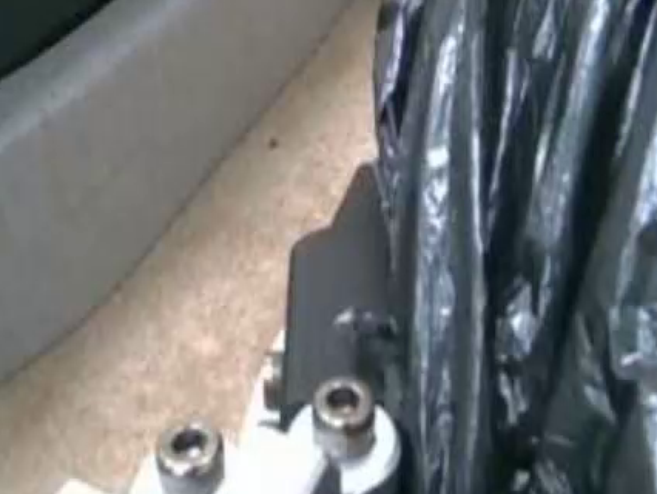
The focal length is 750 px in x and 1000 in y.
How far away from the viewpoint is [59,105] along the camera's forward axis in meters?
0.55

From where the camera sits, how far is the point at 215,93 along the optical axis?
722mm

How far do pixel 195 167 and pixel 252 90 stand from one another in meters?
0.10

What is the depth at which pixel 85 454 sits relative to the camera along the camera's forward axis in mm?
555

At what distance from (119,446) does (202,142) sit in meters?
0.25

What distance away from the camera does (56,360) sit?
617 mm

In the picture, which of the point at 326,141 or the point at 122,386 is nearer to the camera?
the point at 122,386

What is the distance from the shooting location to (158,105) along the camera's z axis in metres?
0.65

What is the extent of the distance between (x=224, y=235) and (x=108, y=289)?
11.6cm

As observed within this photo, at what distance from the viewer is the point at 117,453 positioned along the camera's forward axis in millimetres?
558

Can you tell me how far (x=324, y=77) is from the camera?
0.88 meters

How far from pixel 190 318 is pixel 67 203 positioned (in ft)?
0.43

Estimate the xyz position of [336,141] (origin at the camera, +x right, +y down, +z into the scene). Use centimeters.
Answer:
(0.8, -8.5, 80.5)

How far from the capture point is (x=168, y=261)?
0.69m

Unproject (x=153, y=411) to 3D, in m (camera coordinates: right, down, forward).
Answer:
(-0.137, 0.096, 0.585)
